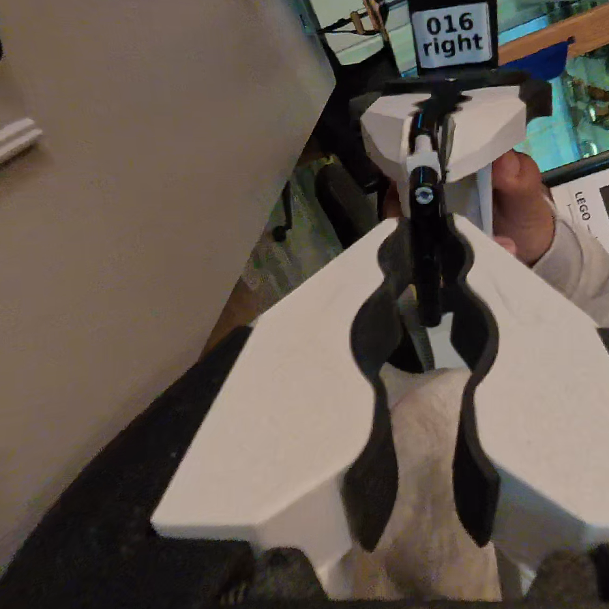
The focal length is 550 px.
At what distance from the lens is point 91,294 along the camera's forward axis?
121 mm

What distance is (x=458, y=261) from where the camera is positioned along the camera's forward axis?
0.388 feet

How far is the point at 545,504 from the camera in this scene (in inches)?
2.48

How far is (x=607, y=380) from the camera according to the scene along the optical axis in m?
0.076

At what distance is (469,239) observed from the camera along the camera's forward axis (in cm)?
11.4

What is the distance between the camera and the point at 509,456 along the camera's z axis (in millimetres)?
69

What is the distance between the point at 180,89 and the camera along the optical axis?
19.9cm

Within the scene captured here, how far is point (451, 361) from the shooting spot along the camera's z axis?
356mm
